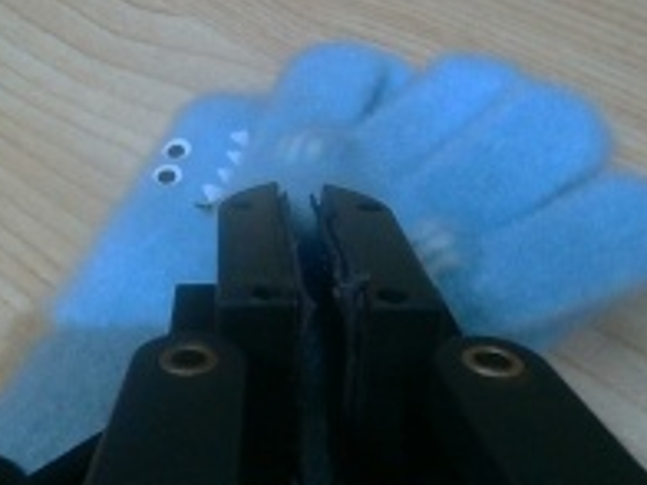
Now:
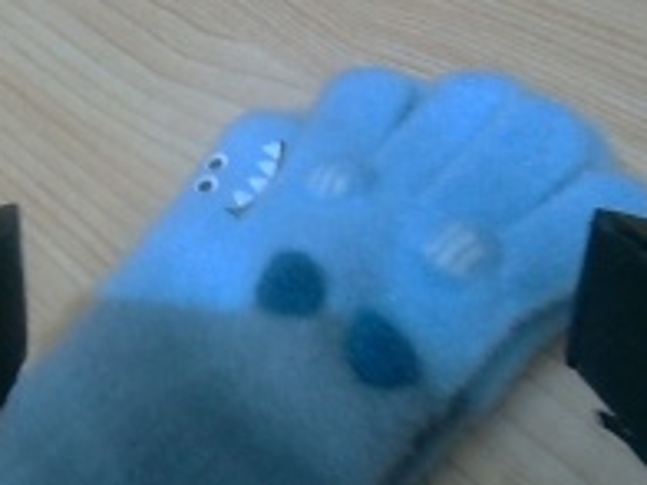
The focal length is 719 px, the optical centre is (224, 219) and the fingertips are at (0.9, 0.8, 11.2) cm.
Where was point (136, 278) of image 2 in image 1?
[95, 289]
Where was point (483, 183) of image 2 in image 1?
[476, 176]
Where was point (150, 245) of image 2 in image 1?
[107, 249]
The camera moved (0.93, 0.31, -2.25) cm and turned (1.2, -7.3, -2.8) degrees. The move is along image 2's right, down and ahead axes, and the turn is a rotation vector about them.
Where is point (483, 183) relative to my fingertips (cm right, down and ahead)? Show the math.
Same point in image 1: (476, 176)
Lens distortion: small
Without the rotation = (476, 176) rotated by (-1.2, 7.3, 2.8) degrees = (586, 204)
Parallax in x = 586 - 483 = 103 px
Pixels from centre = 586 - 224 = 362 px
Depth = (focal length * move right - pixels from centre * move ahead) / parallax = (719 * 0.93 - 362 * (-2.25)) / 103 = (668.67 - (-814.5)) / 103 = 1483.17 / 103 = 14.4 cm
Right of the camera = (x - centre x) * depth / focal length = (483 - 224) * 14.4 / 719 = 5.2 cm
Down from the camera = (y - centre y) * depth / focal length = (183 - 219) * 14.4 / 719 = -0.7 cm
Offset = (right, down, depth) - fingertips = (5.2, -0.7, 14.4) - (0.9, 0.8, 11.2) = (4.3, -1.5, 3.2) cm
Between the fingers? no
